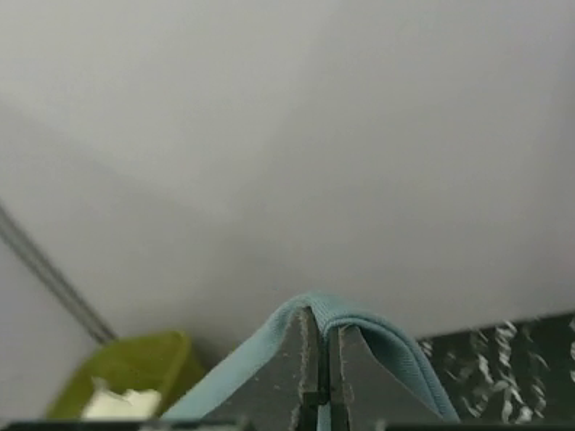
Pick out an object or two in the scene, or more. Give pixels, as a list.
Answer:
- blue hem (355, 319)

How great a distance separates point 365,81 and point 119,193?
17.56 inches

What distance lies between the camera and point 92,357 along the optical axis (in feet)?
3.660

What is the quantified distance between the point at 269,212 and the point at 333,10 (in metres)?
0.324

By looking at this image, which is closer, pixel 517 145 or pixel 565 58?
pixel 565 58

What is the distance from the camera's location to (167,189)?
91.1 centimetres

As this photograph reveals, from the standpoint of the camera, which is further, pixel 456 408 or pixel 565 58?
pixel 456 408

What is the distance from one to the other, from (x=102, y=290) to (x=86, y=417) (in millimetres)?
233

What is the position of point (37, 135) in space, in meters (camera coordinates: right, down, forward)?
(-0.384, -0.122, 0.913)

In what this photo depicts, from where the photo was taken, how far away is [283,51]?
0.730 m

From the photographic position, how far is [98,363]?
1116mm

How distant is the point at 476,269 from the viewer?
85.7cm

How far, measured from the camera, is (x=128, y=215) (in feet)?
3.164

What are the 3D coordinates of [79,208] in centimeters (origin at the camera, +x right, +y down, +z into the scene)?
(-34.7, -1.1, 98.3)

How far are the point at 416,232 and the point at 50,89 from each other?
1.879 feet

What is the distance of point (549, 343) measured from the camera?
0.822m

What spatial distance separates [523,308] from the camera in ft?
2.889
